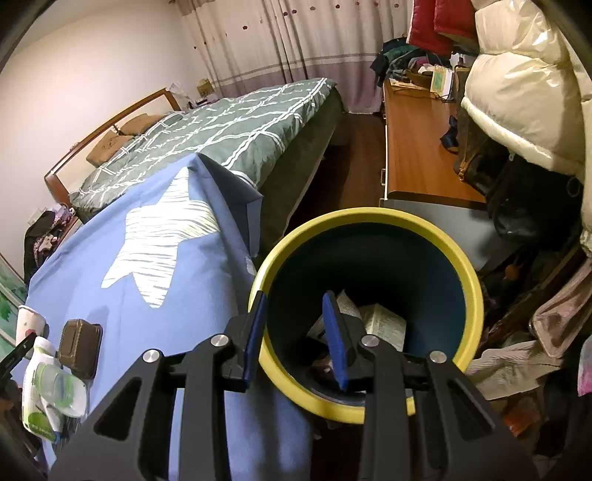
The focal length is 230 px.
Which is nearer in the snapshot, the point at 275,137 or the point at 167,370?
the point at 167,370

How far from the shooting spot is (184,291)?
188 millimetres

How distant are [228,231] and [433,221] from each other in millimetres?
463

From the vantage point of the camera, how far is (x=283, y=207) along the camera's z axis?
949 millimetres

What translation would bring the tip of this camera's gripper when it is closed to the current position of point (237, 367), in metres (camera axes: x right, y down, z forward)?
(-0.020, 0.006, -0.062)

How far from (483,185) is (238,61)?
10.333ft

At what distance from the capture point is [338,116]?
168.1cm

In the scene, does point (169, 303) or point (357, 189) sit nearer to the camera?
point (169, 303)

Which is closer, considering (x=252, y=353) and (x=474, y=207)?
(x=252, y=353)

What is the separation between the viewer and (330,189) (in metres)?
1.56

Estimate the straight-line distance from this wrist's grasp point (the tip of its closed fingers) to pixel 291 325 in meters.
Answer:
0.16

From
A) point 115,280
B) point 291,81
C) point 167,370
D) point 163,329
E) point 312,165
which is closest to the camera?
point 167,370

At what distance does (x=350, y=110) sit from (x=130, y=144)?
244.3cm

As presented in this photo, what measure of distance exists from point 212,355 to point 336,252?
242 millimetres

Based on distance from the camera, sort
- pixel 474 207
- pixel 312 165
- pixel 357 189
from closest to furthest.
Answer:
pixel 474 207 < pixel 312 165 < pixel 357 189

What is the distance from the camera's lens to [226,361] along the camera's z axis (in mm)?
70

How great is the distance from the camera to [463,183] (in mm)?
436

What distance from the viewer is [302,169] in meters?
1.11

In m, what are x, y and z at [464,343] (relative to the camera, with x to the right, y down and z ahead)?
(0.150, 0.089, 0.142)

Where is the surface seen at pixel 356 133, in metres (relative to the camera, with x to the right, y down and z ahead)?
(0.643, -1.103, 2.067)

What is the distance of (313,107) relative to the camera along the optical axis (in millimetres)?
1184

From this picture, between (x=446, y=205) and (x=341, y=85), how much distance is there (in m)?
2.46

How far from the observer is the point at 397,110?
838 millimetres

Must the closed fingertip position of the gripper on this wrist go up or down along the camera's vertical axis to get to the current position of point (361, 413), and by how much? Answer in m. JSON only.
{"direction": "down", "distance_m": 0.092}

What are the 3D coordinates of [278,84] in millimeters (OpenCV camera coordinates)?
(-185, -2009, 2391)

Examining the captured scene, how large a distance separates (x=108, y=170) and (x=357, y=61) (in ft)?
8.97

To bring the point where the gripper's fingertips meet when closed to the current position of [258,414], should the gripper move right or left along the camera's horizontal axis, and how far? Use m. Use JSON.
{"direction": "left", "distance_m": 0.024}
